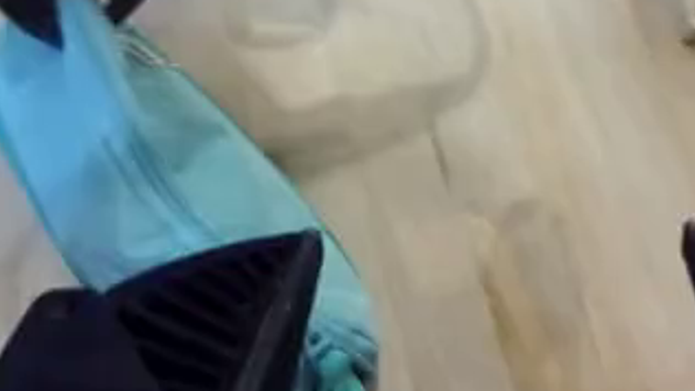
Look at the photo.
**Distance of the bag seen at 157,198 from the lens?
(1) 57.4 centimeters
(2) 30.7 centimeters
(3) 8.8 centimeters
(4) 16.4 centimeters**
2

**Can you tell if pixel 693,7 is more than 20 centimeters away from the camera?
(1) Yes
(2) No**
1

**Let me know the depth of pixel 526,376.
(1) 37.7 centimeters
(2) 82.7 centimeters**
1

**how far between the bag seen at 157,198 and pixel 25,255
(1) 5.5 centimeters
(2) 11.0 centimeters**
2

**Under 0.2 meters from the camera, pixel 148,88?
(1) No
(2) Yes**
1

